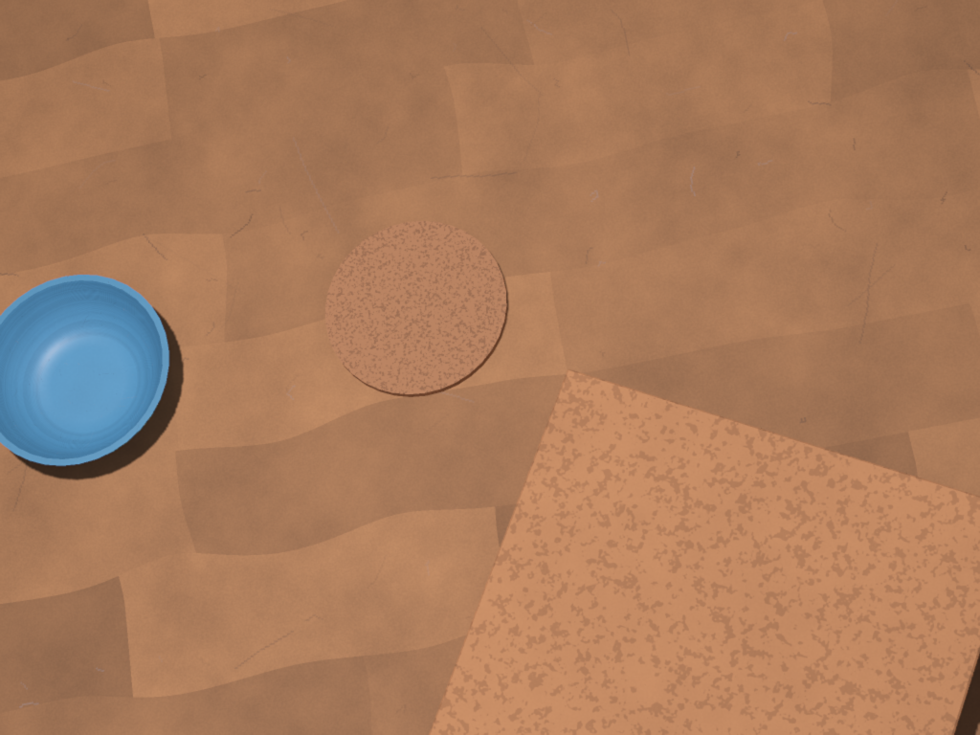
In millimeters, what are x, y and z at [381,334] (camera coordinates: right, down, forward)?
(-50, -15, 967)

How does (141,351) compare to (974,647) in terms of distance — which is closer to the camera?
(974,647)

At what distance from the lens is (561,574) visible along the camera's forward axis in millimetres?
887

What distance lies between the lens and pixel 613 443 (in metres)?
0.90

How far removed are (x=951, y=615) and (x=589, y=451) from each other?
16.6 cm

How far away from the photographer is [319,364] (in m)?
0.97

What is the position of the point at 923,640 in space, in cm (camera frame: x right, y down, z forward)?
(17.6, 11.1, 85.4)

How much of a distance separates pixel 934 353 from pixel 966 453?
0.156ft

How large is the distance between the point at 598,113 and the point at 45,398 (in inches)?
11.51

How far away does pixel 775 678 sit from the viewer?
85.8 cm

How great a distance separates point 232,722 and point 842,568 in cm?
27.5

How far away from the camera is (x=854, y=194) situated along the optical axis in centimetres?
95.5

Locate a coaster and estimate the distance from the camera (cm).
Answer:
(416, 308), 96.8 cm

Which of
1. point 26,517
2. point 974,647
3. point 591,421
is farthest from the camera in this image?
point 26,517

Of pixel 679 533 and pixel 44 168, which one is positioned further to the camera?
pixel 44 168

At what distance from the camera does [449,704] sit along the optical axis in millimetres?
877

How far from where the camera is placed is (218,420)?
971 mm

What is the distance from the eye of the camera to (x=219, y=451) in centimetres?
96.6
